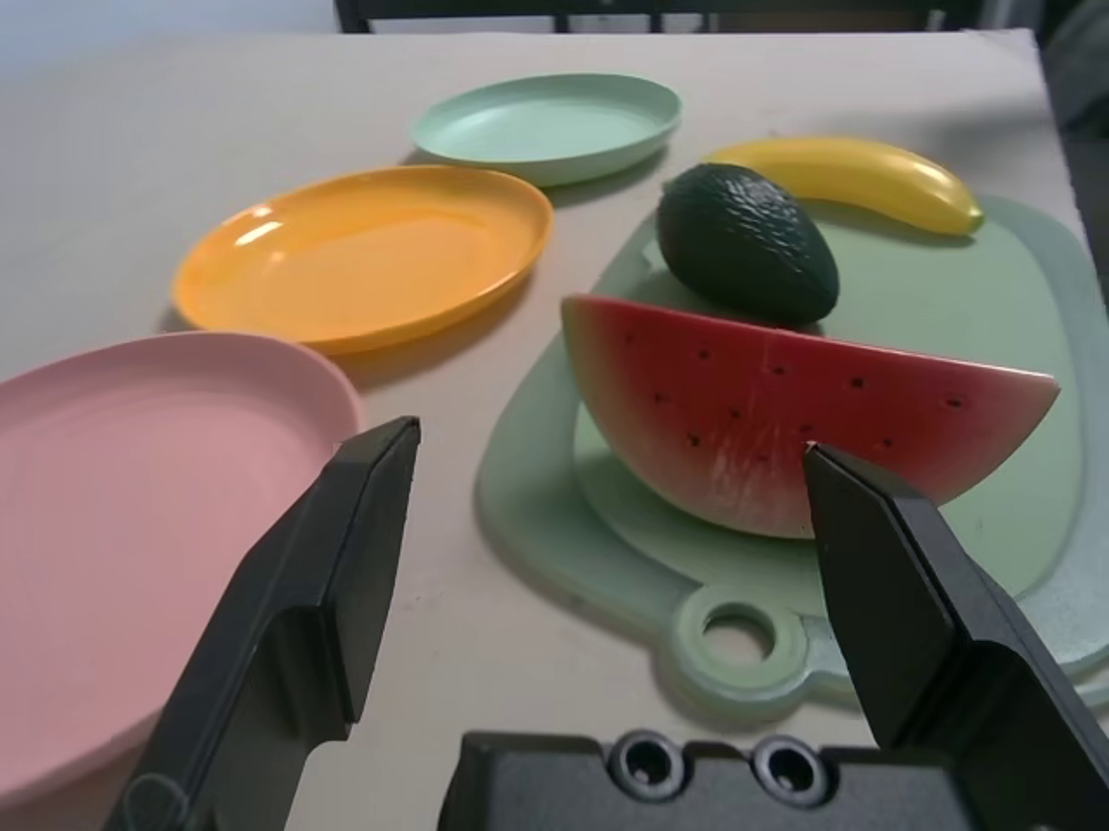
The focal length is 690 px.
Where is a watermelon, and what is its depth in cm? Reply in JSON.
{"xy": [797, 407], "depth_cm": 18.6}
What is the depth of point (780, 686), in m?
0.17
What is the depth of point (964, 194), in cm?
34.1
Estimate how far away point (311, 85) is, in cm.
71.8
